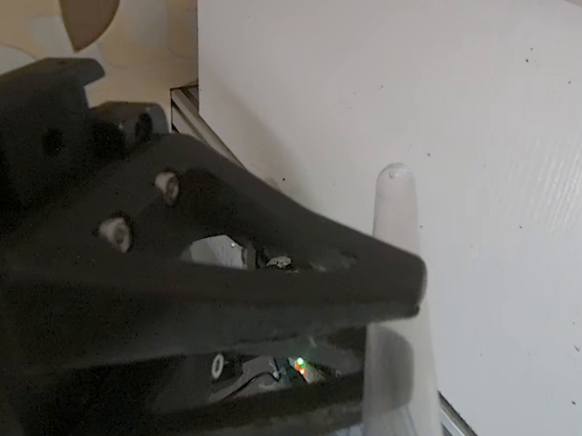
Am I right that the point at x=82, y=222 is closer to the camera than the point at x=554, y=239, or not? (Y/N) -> Y
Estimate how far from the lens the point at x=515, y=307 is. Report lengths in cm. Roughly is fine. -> approx. 28 cm
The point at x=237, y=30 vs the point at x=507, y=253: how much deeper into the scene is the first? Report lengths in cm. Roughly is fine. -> approx. 22 cm
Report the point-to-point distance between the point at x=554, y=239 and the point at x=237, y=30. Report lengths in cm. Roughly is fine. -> approx. 33 cm
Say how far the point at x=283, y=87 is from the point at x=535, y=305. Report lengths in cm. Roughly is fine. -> approx. 25 cm
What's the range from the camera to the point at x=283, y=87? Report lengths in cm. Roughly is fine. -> approx. 44 cm
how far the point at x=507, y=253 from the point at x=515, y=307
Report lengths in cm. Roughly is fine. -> approx. 3 cm
